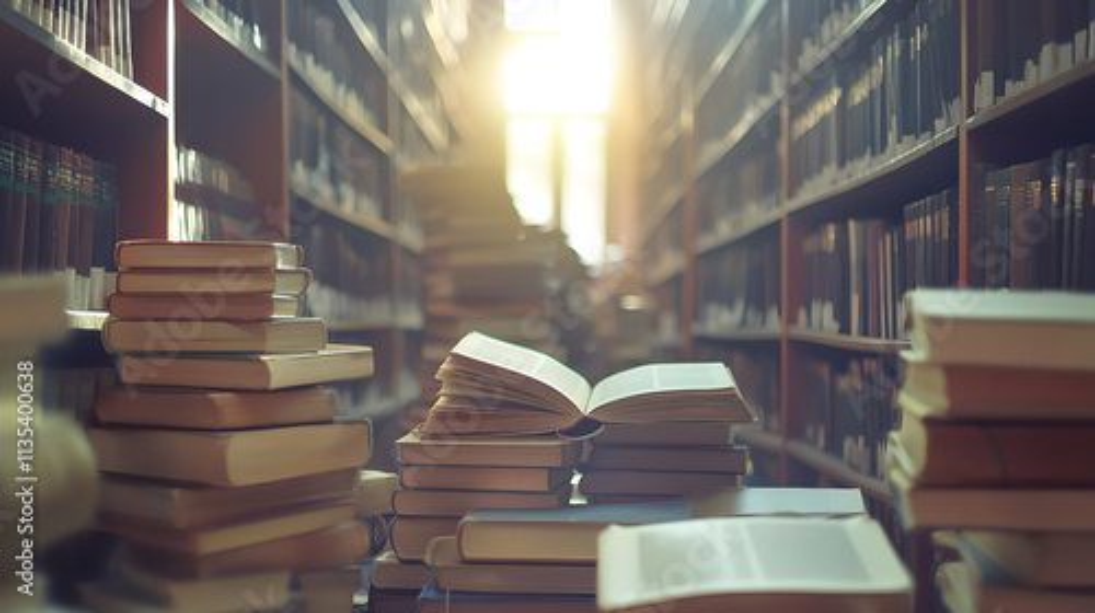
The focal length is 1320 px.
| the stack of books seen at x=482, y=263 width across (meters) | 0.3 |
| physical length of the open book seen at x=568, y=395 (meters) | 0.3 |
| the stacked textbook seen at x=662, y=460 camera range (meters) | 1.3 |
| deeper object, the open book seen at x=568, y=395 vs the stack of books seen at x=482, y=263 | stack of books |
